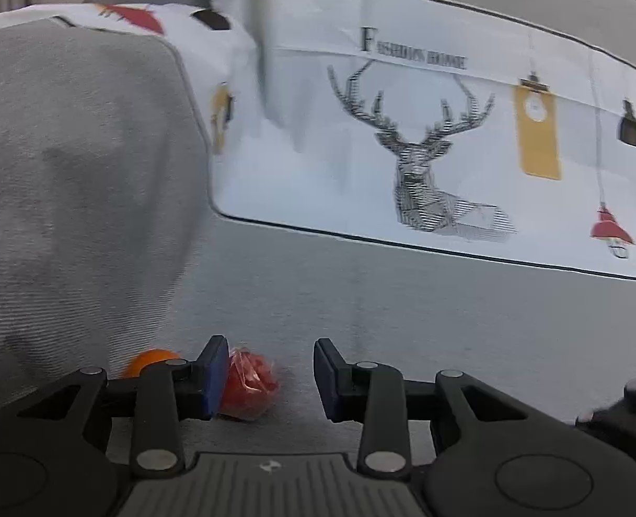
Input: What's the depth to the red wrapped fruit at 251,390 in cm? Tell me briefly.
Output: Approximately 16.3 centimeters.
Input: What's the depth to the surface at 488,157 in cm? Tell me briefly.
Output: Approximately 38.2 centimeters.
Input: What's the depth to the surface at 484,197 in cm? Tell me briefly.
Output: Approximately 37.3 centimeters.
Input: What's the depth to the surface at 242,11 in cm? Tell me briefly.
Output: Approximately 36.9 centimeters.
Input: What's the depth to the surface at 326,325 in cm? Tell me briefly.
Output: Approximately 23.1 centimeters.
